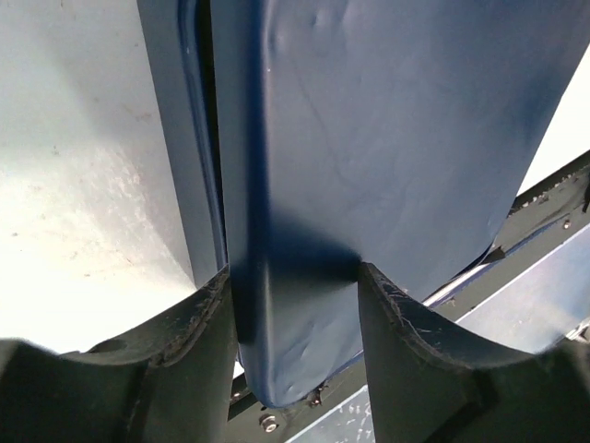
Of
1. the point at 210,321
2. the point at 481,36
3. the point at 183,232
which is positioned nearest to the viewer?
the point at 210,321

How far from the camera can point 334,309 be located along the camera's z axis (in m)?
0.15

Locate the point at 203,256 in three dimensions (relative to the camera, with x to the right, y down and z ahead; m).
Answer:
(-0.043, 0.016, 0.187)

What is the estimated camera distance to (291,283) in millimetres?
126

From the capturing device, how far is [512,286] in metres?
0.47

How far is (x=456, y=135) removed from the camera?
15.4 cm

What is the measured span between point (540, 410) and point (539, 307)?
65.2 centimetres

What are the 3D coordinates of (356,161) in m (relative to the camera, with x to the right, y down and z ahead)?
(0.019, -0.018, 0.119)

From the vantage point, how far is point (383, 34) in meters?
0.10

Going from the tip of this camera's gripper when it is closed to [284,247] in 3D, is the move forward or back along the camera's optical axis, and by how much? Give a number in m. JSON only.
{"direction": "back", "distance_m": 0.034}

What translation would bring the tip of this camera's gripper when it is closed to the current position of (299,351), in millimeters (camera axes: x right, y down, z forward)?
(-1, 31, 0)

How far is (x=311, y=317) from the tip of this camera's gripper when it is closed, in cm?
1.8

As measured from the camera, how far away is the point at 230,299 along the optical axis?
121 millimetres

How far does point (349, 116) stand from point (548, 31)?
11.9 cm

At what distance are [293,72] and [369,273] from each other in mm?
66

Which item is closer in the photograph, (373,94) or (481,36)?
(373,94)

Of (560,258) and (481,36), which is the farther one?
(560,258)

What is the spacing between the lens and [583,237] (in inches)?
20.19

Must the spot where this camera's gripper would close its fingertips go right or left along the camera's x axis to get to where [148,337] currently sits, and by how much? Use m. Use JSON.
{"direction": "left", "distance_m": 0.032}

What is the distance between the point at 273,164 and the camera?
0.324ft

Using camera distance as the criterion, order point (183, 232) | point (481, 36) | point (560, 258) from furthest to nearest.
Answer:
1. point (560, 258)
2. point (183, 232)
3. point (481, 36)

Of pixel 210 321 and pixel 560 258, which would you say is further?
pixel 560 258

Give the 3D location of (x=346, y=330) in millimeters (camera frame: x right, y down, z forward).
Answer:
(22, 47, 170)

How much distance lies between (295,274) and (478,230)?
0.15m

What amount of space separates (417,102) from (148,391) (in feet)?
0.36

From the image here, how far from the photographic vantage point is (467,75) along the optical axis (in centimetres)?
13.9

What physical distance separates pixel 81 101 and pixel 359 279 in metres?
0.12
